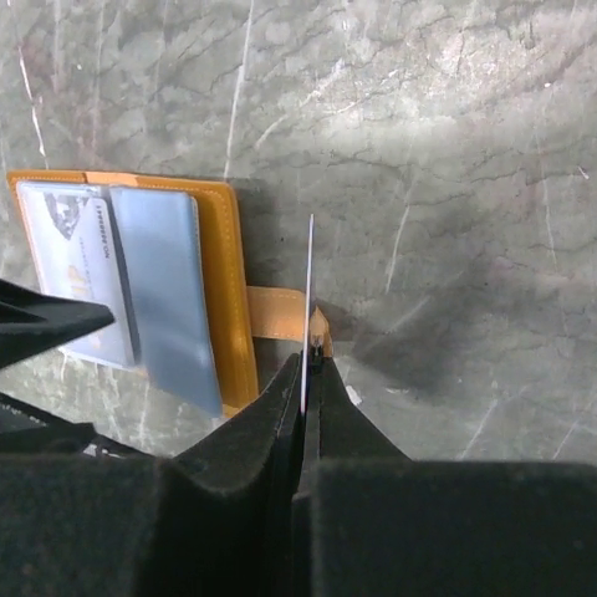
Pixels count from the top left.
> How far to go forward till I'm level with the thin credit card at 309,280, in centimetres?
5.2 cm.
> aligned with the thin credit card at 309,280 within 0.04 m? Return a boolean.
True
